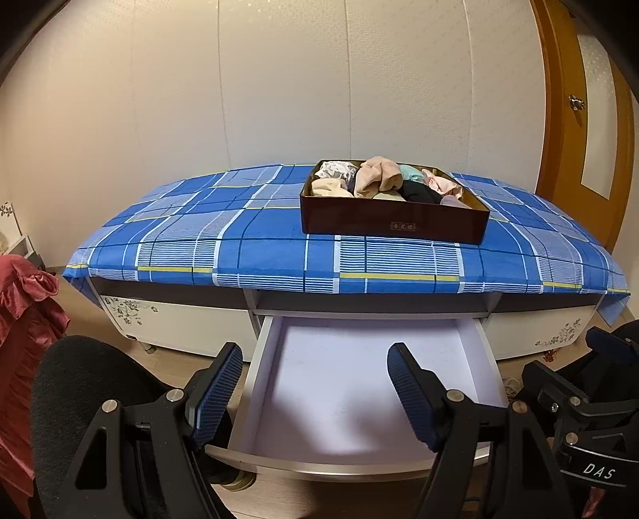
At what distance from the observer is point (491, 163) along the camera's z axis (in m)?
0.601

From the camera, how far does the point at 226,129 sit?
0.653m

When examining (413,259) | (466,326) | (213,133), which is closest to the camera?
(413,259)

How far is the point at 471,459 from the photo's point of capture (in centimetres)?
4.4

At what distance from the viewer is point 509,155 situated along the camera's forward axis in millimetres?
563

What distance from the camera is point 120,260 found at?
355 millimetres

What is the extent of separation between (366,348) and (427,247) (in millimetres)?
268

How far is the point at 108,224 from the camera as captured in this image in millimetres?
484

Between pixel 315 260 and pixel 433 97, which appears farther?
pixel 433 97

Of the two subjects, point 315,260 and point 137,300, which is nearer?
point 315,260

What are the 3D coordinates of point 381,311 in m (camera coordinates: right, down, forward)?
(0.118, 0.063, 0.430)

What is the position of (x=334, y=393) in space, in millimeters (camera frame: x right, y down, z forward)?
(33, 212, 411)

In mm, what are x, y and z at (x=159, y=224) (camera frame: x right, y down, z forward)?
(-320, -107, 418)

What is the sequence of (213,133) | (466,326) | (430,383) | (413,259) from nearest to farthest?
(430,383), (413,259), (466,326), (213,133)

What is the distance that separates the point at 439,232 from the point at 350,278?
13.8 cm

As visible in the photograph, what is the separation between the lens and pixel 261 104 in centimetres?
59.8

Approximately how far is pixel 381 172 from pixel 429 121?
1.610 feet

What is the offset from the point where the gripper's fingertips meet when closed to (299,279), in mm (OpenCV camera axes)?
(-21, -32, 186)

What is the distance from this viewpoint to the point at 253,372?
0.370m

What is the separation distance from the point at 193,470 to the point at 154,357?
2.703 ft

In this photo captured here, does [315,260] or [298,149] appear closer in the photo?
[315,260]

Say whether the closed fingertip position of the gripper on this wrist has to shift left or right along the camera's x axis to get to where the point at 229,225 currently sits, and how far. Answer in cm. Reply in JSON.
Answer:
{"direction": "left", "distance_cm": 13.9}

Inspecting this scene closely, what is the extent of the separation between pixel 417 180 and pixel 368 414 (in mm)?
421

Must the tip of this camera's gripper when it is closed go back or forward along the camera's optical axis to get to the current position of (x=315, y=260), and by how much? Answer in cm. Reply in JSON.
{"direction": "forward", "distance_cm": 18.4}

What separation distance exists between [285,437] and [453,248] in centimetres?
39.5

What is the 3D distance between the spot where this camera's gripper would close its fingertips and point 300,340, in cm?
39.7

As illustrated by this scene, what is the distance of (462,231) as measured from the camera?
292mm
